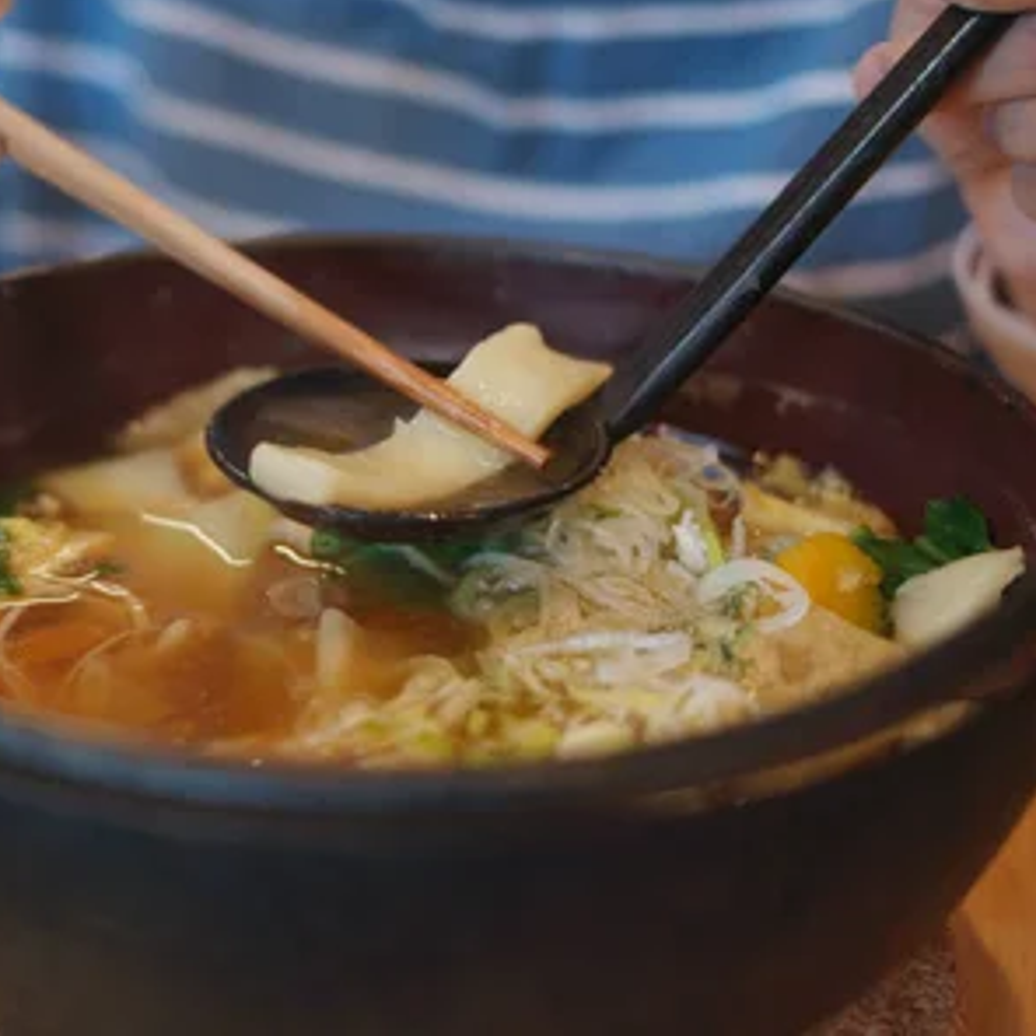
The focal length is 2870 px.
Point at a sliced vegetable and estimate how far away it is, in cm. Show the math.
Pixel: (435, 439)
Opposite edges: (267, 491), (607, 365)
Span in the image = sqrt((607 - 267)**2 + (491 - 365)**2) = 363 px
Real span ~ 5.8 cm
Depth = focal length * real span / span in the image = 2870 * 5.8 / 363 = 45.9 cm
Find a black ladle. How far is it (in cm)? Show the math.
Pixel: (656, 358)
Opposite edges: (299, 519), (1006, 29)
Span in the image = sqrt((1006 - 299)**2 + (519 - 29)**2) = 860 px
Real span ~ 13.5 cm
Depth = focal length * real span / span in the image = 2870 * 13.5 / 860 = 45.1 cm
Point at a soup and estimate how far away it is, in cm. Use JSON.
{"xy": [404, 624], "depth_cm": 45.4}
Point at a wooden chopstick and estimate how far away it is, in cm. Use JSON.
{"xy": [232, 267], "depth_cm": 46.6}
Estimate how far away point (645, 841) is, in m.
0.342
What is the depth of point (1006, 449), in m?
0.452
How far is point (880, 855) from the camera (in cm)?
35.9
